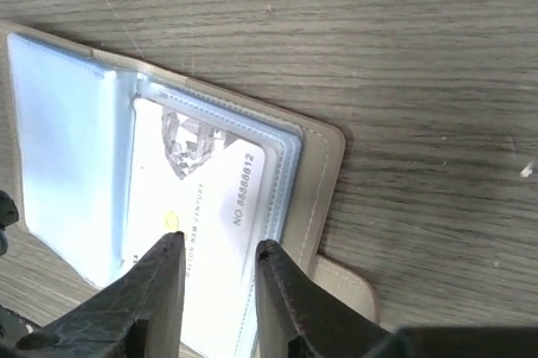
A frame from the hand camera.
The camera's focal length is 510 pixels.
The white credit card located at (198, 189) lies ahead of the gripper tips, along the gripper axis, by 3 cm.
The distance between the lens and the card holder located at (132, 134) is 19 cm.
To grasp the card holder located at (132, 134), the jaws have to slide left.
